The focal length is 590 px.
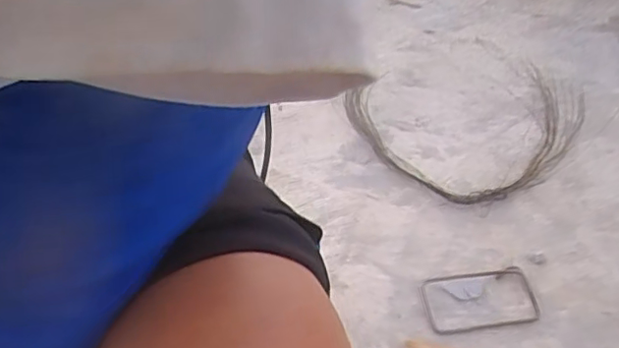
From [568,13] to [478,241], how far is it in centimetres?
90.0

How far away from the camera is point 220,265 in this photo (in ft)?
0.91

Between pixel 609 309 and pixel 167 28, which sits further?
pixel 609 309

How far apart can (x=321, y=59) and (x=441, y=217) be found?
914 mm

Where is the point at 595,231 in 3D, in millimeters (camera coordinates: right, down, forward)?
(478, 96, 979)

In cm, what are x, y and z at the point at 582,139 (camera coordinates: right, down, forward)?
(52.5, -6.7, 112.8)

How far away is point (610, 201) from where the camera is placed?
103.0cm

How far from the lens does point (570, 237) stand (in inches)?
38.20

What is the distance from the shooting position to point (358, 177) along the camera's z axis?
1026 mm

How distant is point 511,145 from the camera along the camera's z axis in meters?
1.13

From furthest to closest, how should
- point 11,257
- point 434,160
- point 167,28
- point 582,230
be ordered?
point 434,160 → point 582,230 → point 11,257 → point 167,28

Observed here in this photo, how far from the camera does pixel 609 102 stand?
124.6 cm

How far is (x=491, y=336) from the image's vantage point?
33.27 inches

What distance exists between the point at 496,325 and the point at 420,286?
0.12 meters

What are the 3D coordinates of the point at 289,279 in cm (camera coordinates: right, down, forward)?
(-1.0, 5.0, 27.8)

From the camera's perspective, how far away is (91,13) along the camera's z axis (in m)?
0.12

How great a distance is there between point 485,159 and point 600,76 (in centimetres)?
45.3

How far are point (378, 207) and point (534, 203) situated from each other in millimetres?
293

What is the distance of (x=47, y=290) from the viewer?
22.7 centimetres

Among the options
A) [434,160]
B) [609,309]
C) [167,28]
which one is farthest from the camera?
[434,160]

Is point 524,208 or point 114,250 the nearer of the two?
point 114,250

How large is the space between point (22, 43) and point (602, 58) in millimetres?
1499

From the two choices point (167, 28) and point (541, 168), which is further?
point (541, 168)
